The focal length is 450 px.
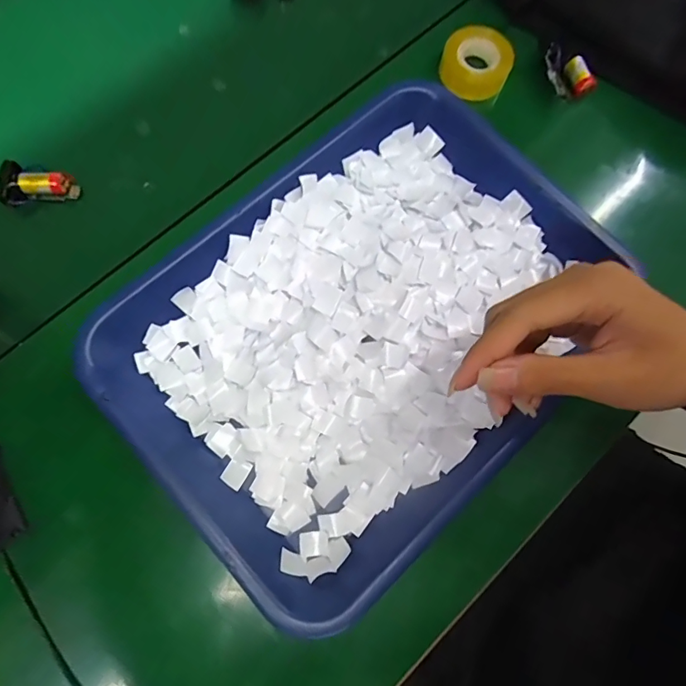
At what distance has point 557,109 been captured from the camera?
42.4 centimetres

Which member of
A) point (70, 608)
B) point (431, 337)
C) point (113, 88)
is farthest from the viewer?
point (113, 88)

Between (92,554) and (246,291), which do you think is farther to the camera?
(92,554)

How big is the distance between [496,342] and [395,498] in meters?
0.141

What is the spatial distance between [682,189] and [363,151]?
0.283 metres

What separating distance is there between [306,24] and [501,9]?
17.6cm

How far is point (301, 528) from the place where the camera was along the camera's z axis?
295mm

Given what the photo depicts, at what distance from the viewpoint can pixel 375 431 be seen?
11.84 inches

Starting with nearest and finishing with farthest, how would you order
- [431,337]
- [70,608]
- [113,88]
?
[431,337] → [70,608] → [113,88]

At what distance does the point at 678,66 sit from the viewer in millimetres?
356

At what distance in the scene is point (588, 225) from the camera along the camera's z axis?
0.320 m

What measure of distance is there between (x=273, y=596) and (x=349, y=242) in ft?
0.757

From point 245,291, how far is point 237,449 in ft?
0.366

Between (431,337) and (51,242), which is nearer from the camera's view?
(431,337)

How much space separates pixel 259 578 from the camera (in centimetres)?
26.3

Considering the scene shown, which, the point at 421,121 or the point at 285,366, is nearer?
the point at 285,366

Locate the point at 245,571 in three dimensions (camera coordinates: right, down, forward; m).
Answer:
(-0.057, 0.134, 0.261)

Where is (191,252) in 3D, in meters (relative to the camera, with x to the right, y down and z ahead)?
(-0.106, -0.063, 0.312)

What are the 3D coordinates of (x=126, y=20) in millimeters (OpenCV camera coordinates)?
(-185, -276, 382)

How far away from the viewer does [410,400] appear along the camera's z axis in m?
0.301

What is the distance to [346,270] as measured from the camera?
0.310 meters

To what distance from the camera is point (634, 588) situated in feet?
1.232

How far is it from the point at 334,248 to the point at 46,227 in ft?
0.754
